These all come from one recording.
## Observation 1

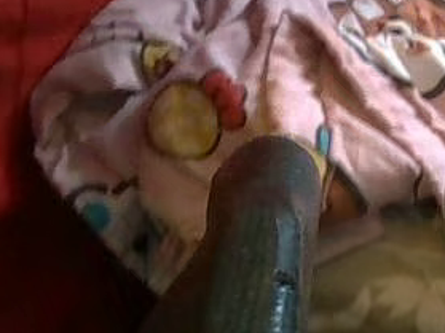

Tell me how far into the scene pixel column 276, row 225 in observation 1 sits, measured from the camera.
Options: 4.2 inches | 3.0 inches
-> 3.0 inches
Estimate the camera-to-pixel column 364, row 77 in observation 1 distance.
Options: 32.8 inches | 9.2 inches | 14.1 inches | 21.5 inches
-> 21.5 inches
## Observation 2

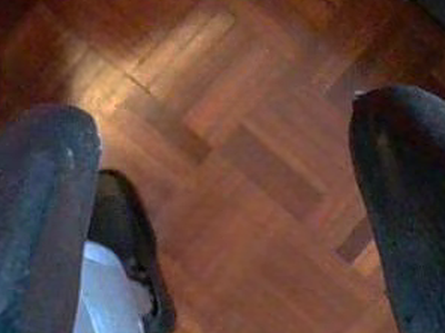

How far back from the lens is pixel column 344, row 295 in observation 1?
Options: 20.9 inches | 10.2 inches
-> 20.9 inches
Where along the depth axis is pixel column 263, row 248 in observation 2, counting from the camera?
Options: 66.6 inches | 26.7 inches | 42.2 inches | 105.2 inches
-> 26.7 inches
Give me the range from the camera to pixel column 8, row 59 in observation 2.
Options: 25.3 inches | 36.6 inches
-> 25.3 inches
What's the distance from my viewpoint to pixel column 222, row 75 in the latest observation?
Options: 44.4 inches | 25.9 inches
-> 25.9 inches
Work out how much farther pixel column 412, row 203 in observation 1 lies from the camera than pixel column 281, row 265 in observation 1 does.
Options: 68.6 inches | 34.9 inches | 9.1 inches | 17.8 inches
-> 17.8 inches
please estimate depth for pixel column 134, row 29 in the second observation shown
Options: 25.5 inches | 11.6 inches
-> 25.5 inches
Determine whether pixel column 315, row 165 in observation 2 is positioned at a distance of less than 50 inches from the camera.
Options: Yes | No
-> Yes
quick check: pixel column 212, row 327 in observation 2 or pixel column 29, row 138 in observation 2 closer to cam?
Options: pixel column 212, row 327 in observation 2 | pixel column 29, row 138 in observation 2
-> pixel column 29, row 138 in observation 2
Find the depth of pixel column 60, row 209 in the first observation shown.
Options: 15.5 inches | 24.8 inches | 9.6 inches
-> 24.8 inches
